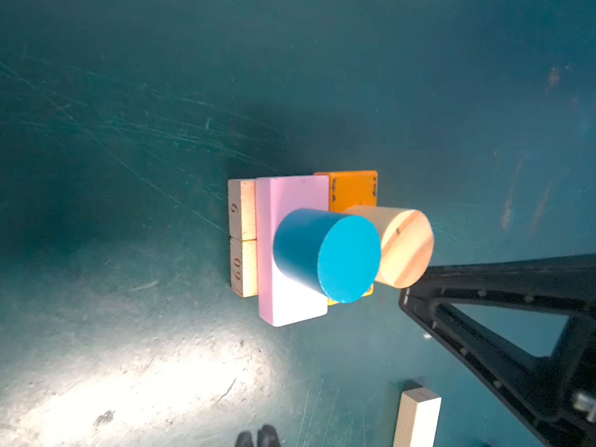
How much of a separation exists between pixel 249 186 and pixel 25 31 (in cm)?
9.5

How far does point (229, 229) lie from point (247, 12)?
0.09 metres

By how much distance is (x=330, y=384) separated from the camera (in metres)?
0.22

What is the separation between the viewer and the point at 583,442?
120mm

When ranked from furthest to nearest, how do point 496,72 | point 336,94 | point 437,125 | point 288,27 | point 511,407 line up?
point 496,72 → point 437,125 → point 336,94 → point 288,27 → point 511,407

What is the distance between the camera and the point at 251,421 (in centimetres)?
18.6

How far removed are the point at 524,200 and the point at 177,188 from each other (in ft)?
0.93

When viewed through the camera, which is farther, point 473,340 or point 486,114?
point 486,114

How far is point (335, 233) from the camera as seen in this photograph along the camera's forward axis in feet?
0.41

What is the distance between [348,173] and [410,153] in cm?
7.8

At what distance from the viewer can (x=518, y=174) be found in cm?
29.8

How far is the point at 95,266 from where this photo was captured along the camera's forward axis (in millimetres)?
133

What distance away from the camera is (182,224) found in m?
0.15

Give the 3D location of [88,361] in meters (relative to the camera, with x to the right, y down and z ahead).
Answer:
(-0.089, 0.055, 0.135)

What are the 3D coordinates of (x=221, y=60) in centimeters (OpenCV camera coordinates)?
(-3.5, -6.7, 15.3)

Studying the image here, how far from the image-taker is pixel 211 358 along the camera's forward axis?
0.17m

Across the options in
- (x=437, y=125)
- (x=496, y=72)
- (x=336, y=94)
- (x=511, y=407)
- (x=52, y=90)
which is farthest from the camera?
(x=496, y=72)

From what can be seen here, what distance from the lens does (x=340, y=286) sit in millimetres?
129

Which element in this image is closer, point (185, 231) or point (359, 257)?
point (359, 257)

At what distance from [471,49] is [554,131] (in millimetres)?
126

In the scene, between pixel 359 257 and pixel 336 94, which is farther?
pixel 336 94

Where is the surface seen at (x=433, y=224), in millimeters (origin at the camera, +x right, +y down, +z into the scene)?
(90, 1, 249)

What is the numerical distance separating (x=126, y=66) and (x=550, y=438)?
200mm
